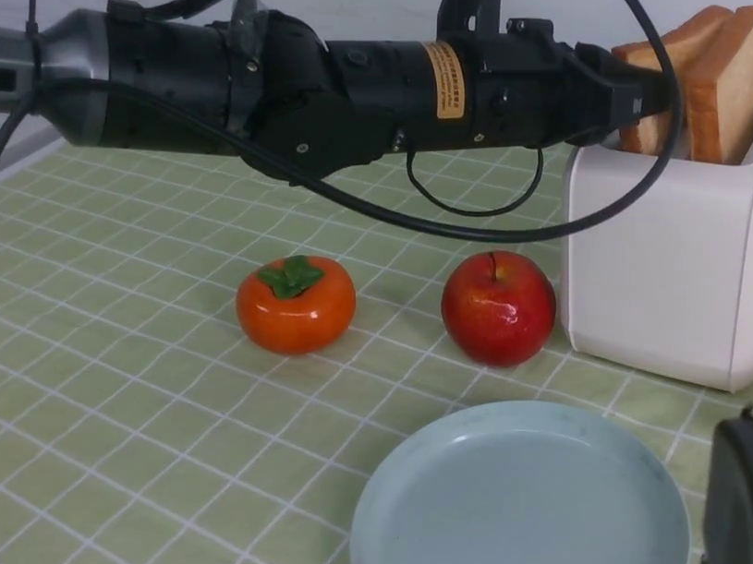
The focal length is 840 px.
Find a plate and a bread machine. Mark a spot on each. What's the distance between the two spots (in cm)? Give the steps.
Plate: at (522, 504), depth ~ 49.5 cm
Bread machine: at (683, 273), depth ~ 48.8 cm
Difference in the image plane ~ 16.5 cm
Depth difference = 49.5 - 48.8 = 0.7 cm
Total distance = sqrt(difference in the image plane**2 + depth difference**2) = sqrt(16.5**2 + 0.7**2) = 16.5 cm
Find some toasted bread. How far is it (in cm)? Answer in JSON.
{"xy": [686, 40], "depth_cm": 48.7}
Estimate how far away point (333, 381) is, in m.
0.615
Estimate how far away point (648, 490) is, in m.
0.486
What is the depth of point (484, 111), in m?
0.415
